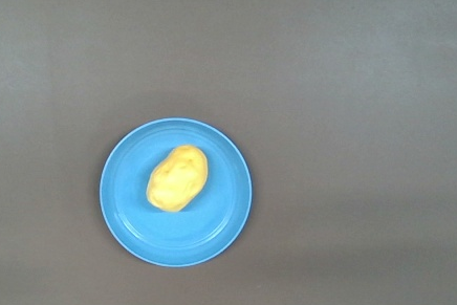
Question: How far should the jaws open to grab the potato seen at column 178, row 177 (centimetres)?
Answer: 6.1 cm.

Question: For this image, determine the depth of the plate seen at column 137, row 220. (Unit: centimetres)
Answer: 56.1 cm.

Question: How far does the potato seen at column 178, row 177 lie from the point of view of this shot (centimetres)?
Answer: 50.3 cm.

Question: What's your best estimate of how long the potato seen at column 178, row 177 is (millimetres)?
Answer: 93 mm.

